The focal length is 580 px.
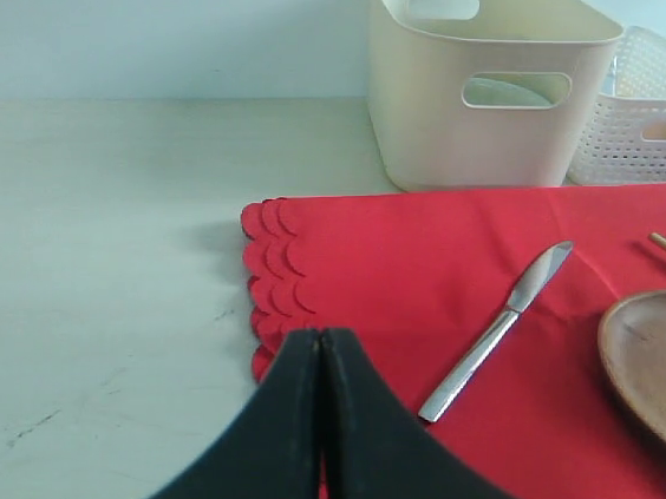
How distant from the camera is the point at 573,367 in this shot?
343 millimetres

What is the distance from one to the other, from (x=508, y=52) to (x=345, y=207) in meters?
0.15

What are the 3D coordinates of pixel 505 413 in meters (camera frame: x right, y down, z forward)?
(0.091, 0.086, 0.316)

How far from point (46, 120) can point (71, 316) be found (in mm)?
295

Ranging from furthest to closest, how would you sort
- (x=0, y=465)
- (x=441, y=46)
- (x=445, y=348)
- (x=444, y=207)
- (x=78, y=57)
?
(x=78, y=57), (x=444, y=207), (x=441, y=46), (x=445, y=348), (x=0, y=465)

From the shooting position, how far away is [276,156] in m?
0.54

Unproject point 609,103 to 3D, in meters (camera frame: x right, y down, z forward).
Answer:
(0.219, -0.116, 0.465)

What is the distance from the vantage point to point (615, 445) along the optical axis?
30.5cm

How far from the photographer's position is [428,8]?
1.967 ft

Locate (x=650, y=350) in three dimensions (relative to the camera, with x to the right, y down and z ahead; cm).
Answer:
(18.6, 5.9, 35.6)

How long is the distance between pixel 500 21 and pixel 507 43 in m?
0.24

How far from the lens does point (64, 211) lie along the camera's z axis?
1.460 ft

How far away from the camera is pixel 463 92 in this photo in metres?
0.44

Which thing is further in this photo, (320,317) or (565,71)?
(565,71)

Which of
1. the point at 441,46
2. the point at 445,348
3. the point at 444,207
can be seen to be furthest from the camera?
the point at 444,207

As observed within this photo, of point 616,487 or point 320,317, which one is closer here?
point 616,487

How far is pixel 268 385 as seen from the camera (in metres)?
0.09

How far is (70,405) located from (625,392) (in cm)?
29.2

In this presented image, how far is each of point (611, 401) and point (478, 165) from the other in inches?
7.89

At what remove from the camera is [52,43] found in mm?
570

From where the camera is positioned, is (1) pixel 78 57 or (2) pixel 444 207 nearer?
(2) pixel 444 207

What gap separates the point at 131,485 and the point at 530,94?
376 millimetres

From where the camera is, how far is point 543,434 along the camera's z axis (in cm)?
30.7
